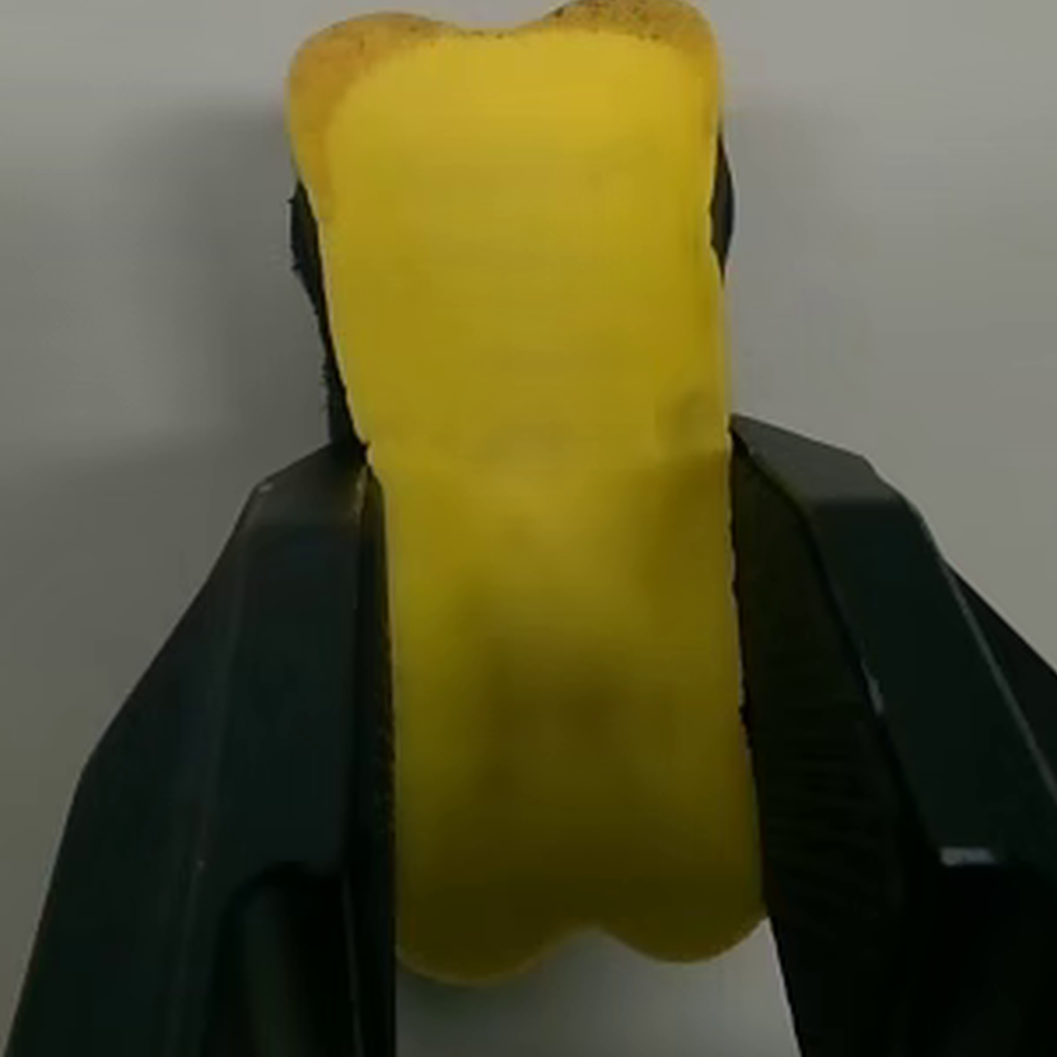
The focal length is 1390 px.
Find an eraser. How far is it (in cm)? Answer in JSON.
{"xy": [537, 397], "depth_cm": 9.4}
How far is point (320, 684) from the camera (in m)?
0.069
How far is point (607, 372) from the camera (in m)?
0.095
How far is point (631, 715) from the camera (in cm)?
8.9
